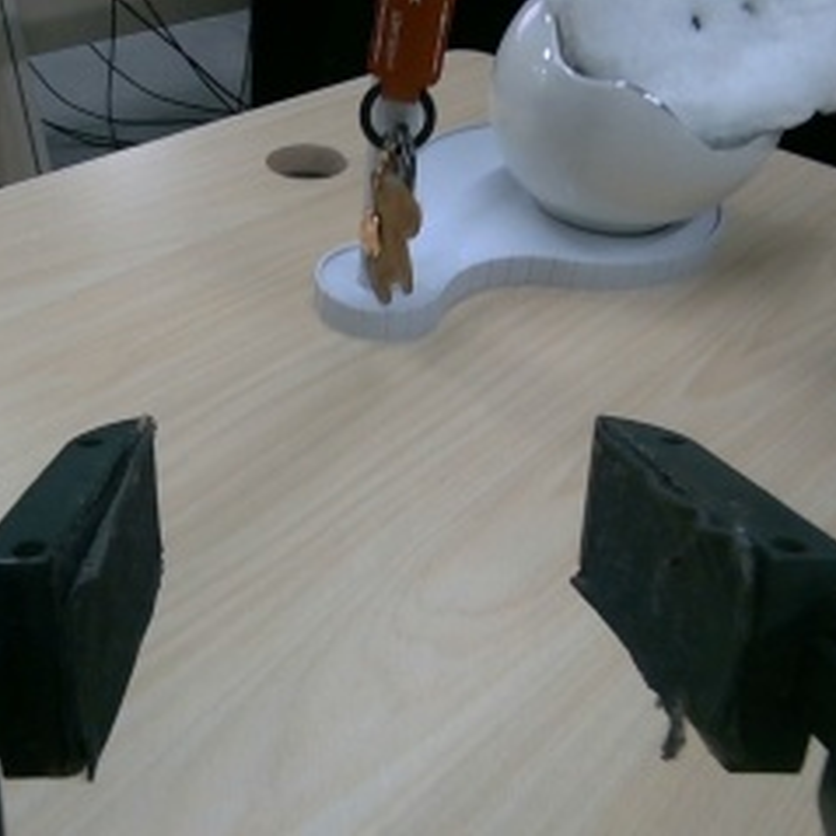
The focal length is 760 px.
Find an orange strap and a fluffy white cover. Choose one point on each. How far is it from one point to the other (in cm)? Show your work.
Orange strap: at (411, 36), depth ≈ 26.0 cm
Fluffy white cover: at (753, 61), depth ≈ 32.3 cm
Difference across the image ≈ 15.7 cm
Depth difference = 32.3 − 26.0 = 6.3 cm
Distance = √(difference across the image² + depth difference²) = √(15.7² + 6.3²) = 16.9 cm
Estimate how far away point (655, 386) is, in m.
0.312
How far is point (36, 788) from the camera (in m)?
0.190
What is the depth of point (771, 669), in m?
0.071
